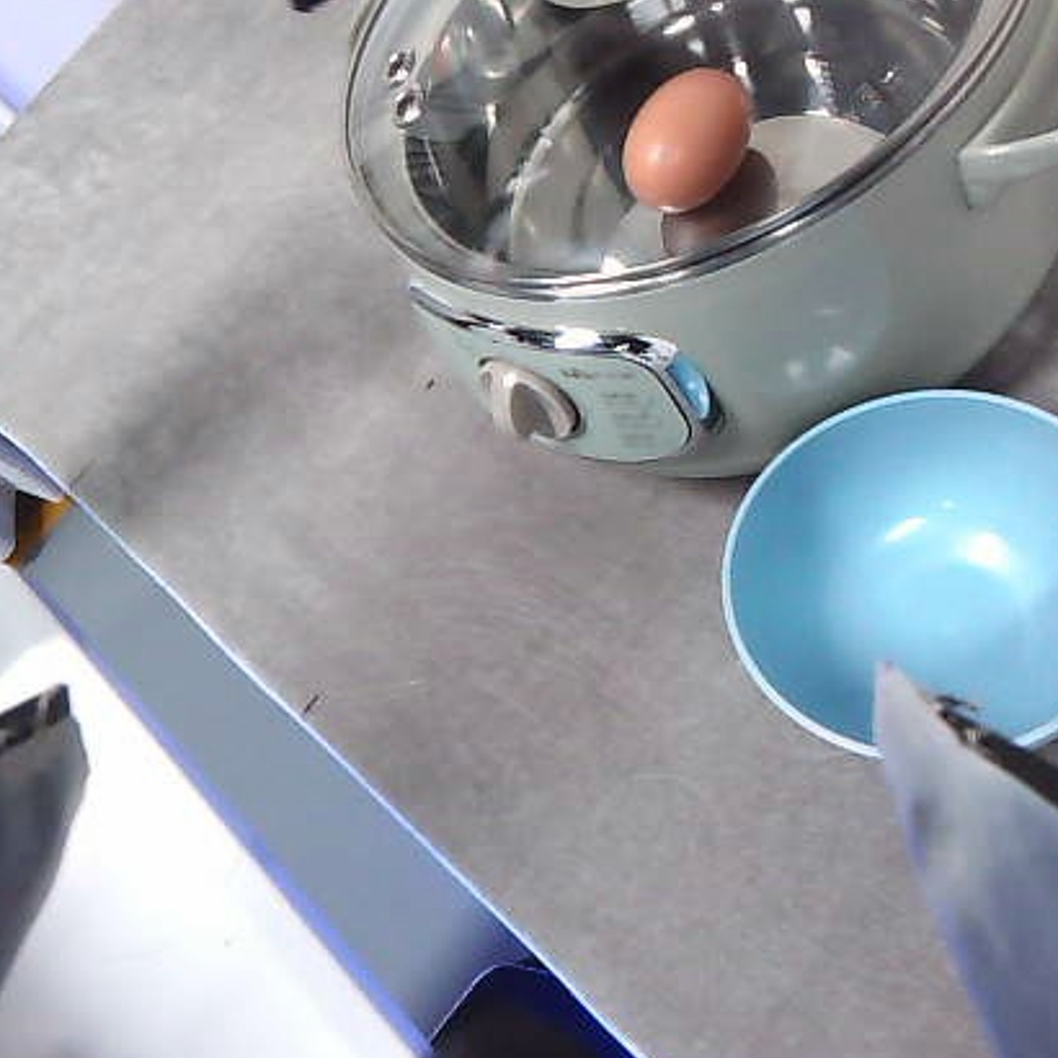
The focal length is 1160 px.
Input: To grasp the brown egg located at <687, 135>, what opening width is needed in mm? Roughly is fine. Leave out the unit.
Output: 43
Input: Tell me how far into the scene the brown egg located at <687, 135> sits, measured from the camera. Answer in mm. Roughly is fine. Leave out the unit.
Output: 427
